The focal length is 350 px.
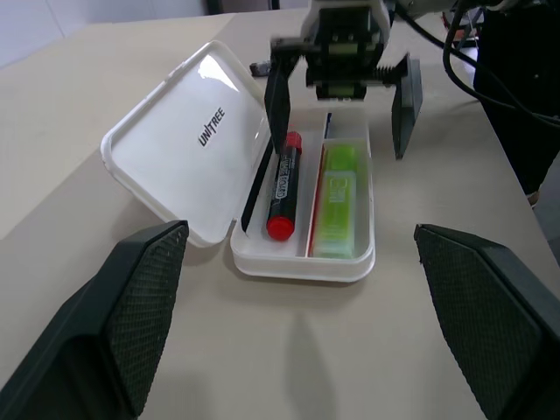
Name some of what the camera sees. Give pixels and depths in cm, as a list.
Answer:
- thin red stick (316, 197): 23.0 cm
- red marker (284, 185): 22.9 cm
- highlighter (339, 199): 22.2 cm

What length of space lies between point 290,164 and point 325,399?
0.503ft

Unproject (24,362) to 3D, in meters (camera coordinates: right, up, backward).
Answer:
(-0.041, -0.024, -0.054)

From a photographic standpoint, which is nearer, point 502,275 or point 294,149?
point 502,275

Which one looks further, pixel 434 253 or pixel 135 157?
pixel 135 157

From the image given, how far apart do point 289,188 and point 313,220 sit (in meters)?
0.028

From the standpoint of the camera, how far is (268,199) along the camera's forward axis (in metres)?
0.242

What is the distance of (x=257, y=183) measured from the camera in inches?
9.70

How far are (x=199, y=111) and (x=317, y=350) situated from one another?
163 mm

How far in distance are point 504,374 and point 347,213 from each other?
0.152m

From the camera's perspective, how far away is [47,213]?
0.272 m

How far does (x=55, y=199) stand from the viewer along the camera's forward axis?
0.285 metres

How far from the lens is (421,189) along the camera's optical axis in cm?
23.7

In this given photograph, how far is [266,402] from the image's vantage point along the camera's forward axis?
0.481 feet

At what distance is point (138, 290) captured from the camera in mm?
68

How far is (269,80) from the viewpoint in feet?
0.827

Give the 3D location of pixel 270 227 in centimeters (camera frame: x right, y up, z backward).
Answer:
(-0.5, -0.9, -20.7)

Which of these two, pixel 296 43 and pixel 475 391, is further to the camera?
pixel 296 43
